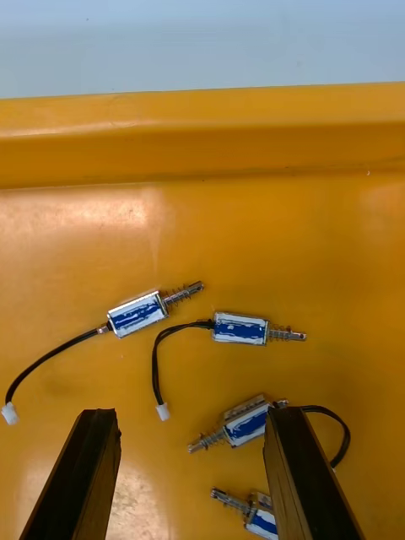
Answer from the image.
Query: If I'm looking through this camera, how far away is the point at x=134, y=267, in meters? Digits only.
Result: 0.189
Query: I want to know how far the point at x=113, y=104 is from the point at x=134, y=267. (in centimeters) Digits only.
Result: 9.2
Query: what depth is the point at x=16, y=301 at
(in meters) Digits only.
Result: 0.188
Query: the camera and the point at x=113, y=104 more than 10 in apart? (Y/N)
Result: N
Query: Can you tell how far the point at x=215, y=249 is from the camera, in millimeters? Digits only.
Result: 189
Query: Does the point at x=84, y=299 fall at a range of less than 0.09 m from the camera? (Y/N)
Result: N
